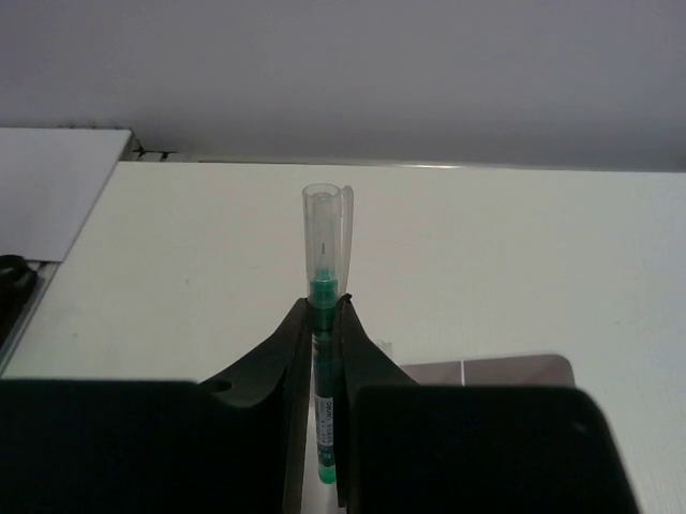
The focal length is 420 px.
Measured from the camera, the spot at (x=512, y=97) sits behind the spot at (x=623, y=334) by 10cm.
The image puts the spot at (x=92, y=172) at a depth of 47cm.
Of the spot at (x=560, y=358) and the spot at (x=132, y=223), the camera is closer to the spot at (x=560, y=358).
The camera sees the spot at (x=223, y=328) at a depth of 36cm.
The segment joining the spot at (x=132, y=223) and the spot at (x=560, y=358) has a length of 41cm.
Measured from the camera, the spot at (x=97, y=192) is 46cm away.
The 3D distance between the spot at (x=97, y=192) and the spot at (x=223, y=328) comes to 24cm.
